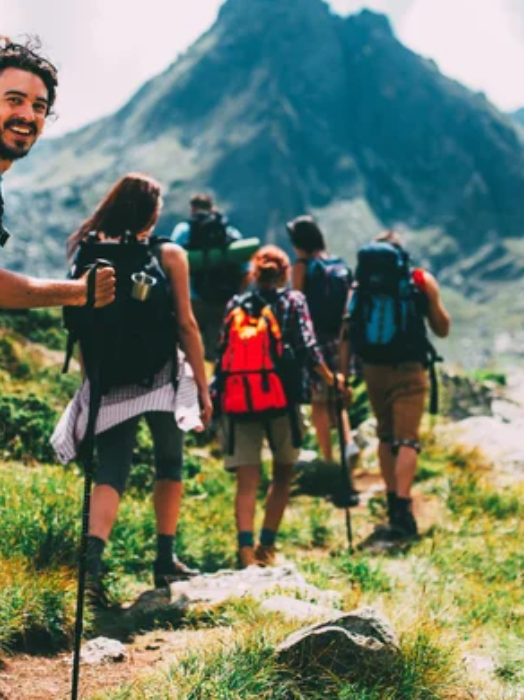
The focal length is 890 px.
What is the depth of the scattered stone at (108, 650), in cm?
481.2
